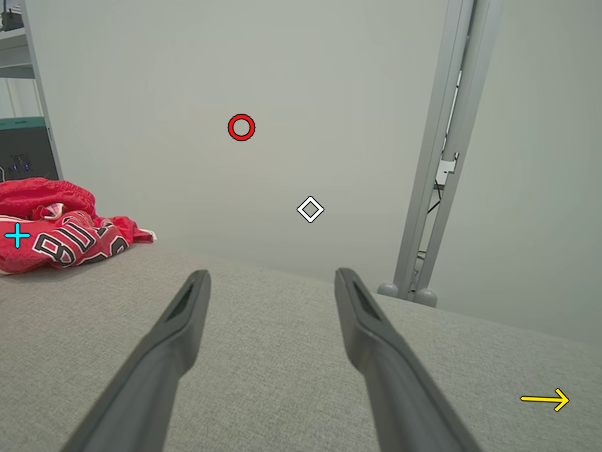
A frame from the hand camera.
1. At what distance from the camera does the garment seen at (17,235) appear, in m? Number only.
0.308
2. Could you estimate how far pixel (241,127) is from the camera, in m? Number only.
0.621
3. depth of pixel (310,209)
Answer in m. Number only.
0.633
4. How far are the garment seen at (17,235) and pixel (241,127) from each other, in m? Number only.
0.425
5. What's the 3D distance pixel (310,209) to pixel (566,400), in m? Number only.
0.460
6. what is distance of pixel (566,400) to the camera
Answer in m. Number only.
0.240
